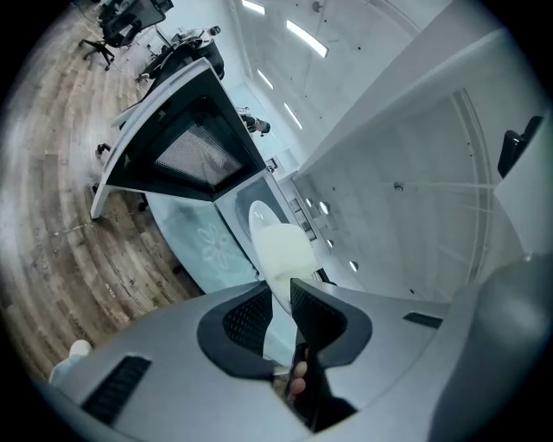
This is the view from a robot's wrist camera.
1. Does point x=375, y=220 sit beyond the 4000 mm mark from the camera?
no
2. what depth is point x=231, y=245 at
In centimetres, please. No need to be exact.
45 cm
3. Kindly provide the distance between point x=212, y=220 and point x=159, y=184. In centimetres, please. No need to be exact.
23 cm
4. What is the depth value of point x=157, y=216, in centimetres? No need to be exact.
30 cm
